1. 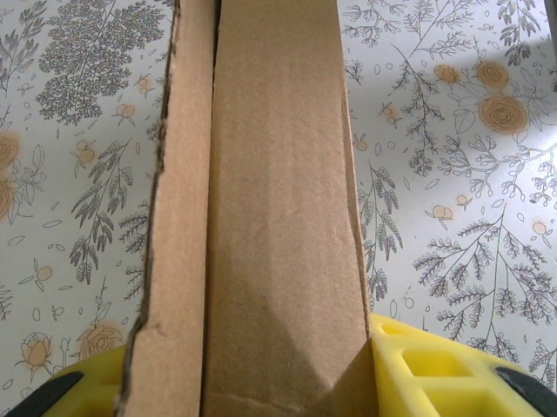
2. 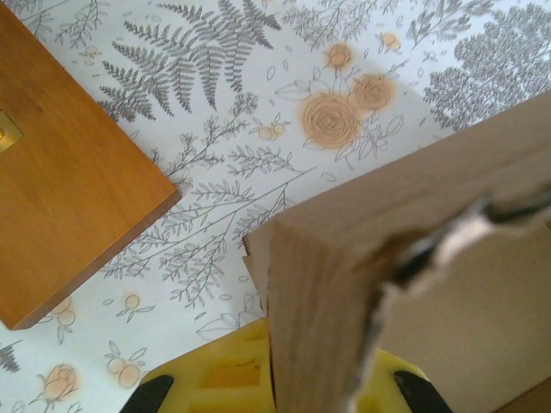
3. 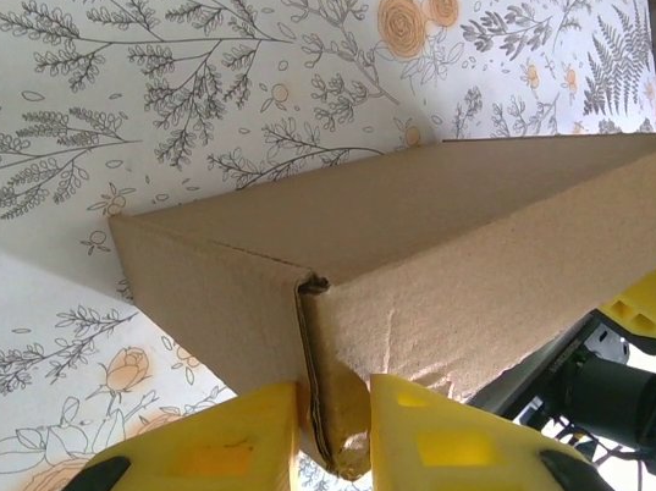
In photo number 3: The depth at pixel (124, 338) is 201 millimeters.
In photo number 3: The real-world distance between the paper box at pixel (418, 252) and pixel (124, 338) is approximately 152 millimeters.
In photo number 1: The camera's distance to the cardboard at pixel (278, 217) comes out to 77 millimeters.
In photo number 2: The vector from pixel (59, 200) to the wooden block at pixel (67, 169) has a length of 20 millimeters.
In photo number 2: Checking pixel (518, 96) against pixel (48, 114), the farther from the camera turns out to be pixel (518, 96).
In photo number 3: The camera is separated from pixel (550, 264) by 131 millimeters.
